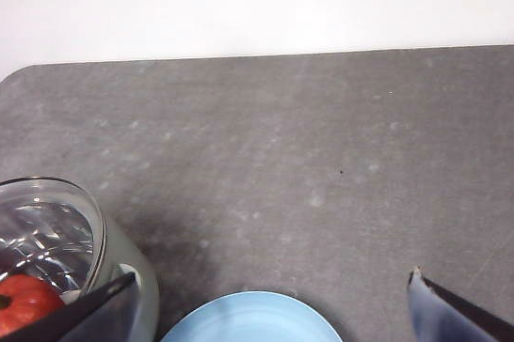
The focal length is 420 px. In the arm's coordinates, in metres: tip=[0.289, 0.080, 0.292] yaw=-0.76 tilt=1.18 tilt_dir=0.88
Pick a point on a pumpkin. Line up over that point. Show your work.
Pumpkin: pixel (8, 306)
Where the gripper would land: below the image
Gap right in the image ≈ -0.260 m
Gap up in the image ≈ 0.121 m
Image right, in the arm's axes = (cos(yaw), sin(yaw)) = (cos(-0.76), sin(-0.76)) = (0.725, -0.689)
Image up, in the arm's axes = (-sin(yaw), cos(yaw)) = (0.689, 0.725)
Move = gap right * image right + gap up * image up = -0.260 * (0.725, -0.689) + 0.121 * (0.689, 0.725) = (-0.105, 0.267) m
Target = tip + move = (0.289, 0.080) + (-0.105, 0.267) = (0.184, 0.347) m
Distance to move = sqrt((-0.105)^2 + 0.267^2) = 0.287 m
Lined up already (within 0.02 m)? 0.287 >= 0.02, so no
